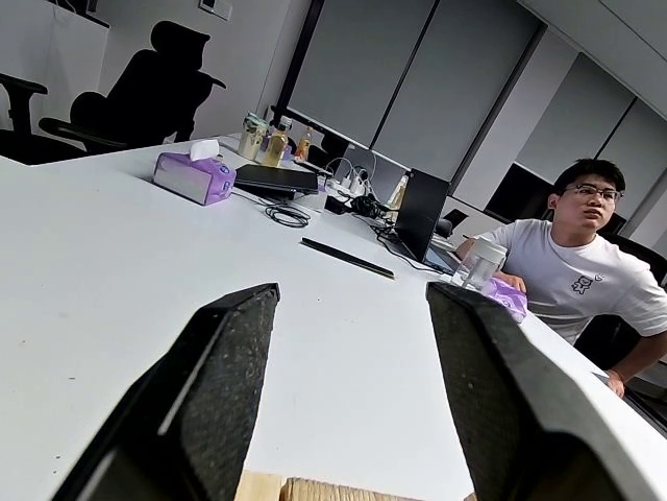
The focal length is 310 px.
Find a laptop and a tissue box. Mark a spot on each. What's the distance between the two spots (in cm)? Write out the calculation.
Laptop: at (424, 197), depth ~ 94.1 cm
Tissue box: at (204, 182), depth ~ 52.9 cm
Gap across the image ~ 47.9 cm
Depth gap = 94.1 - 52.9 = 41.2 cm
Distance = sqrt(gap across the image**2 + depth gap**2) = sqrt(47.9**2 + 41.2**2) = 63.2 cm
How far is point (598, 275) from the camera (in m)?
1.049
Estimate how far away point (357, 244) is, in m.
0.784
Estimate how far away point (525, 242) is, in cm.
120.8
